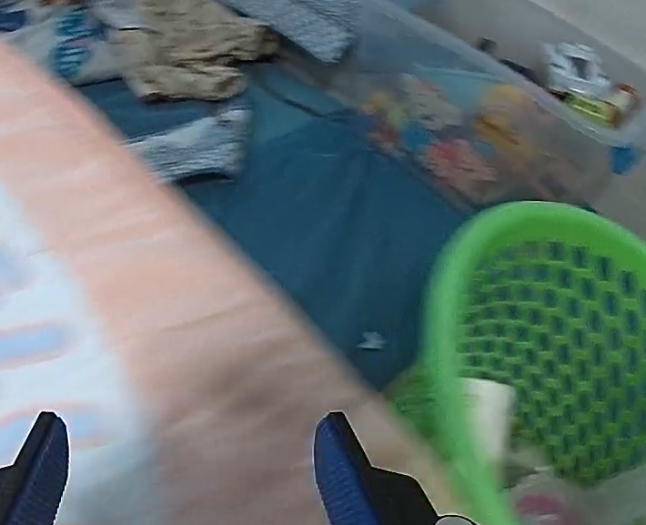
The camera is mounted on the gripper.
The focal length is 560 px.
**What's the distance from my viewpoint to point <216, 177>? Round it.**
76cm

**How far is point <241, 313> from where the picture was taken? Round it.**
25cm

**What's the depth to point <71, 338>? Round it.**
22cm

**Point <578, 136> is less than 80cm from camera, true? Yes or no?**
Yes

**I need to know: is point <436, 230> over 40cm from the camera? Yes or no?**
Yes

